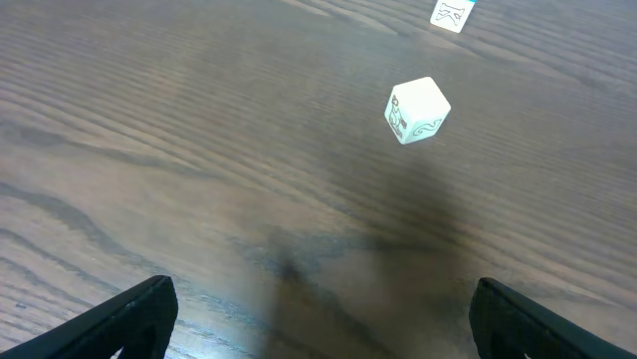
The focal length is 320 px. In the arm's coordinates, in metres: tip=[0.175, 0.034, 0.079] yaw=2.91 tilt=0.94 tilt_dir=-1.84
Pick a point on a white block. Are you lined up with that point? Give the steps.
White block: at (419, 108)
Where the gripper would land, going straight down: (309, 319)
Offset right in the picture ≈ 0.066 m
Offset up in the picture ≈ 0.124 m
Picture right, in the arm's axes = (cos(yaw), sin(yaw)) = (cos(2.91), sin(2.91)) = (-0.973, 0.230)
Picture up, in the arm's axes = (-sin(yaw), cos(yaw)) = (-0.230, -0.973)
Move = offset right × picture right + offset up × picture up = 0.066 × (-0.973, 0.230) + 0.124 × (-0.230, -0.973) = (-0.093, -0.105) m
Target = tip + move = (0.175, 0.034) + (-0.093, -0.105) = (0.082, -0.071) m
Length of the move = √((-0.093)² + (-0.105)²) = 0.140 m
Lined up (within 0.02 m)? 0.140 ≥ 0.02, so no
